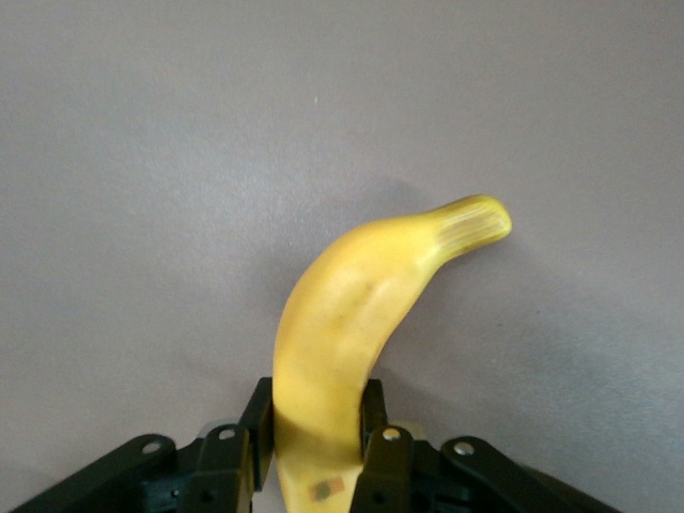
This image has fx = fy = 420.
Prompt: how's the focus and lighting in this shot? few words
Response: Slightly soft, with uneven lighting

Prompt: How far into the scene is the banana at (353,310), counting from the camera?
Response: ~0.135 meters

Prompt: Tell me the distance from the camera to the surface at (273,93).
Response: ~0.185 meters

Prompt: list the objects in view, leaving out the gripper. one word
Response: Banana

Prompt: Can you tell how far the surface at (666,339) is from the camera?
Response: ~0.171 meters

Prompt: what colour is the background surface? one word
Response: Grey

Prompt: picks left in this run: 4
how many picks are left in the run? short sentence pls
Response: There are 4 picks left.

